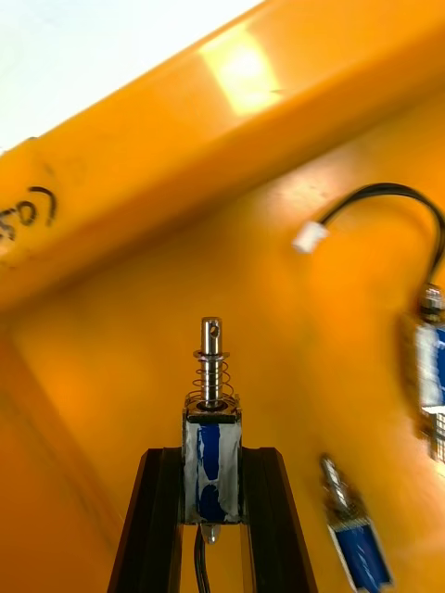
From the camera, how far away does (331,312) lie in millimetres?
127

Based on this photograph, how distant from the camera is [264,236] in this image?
124 millimetres

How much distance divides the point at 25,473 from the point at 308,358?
0.340ft

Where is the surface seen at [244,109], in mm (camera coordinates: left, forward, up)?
(-5, 56, 27)

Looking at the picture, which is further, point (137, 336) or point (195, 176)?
point (137, 336)

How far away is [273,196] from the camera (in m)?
0.122

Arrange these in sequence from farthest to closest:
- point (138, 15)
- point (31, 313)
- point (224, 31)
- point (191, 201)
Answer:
point (31, 313)
point (138, 15)
point (191, 201)
point (224, 31)

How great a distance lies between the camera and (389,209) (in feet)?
0.390

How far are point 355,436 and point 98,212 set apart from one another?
0.403 ft

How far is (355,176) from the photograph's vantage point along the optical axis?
11.8 cm

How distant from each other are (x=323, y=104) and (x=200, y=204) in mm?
47

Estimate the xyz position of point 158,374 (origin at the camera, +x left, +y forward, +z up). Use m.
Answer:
(0.021, 0.136, -0.033)

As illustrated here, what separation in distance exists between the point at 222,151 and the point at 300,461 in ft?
0.400

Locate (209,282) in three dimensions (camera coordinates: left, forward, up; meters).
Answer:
(0.002, 0.129, 0.002)

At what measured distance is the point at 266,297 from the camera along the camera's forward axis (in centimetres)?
12.8

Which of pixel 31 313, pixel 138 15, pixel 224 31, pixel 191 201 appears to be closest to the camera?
pixel 224 31

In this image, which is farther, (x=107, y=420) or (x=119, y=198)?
(x=107, y=420)

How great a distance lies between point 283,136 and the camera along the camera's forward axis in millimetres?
72

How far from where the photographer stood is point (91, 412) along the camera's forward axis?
0.141 meters

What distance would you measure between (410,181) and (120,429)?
137mm

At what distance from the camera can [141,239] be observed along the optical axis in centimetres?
11.3

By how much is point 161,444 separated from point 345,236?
103 millimetres

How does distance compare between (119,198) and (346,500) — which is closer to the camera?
(119,198)
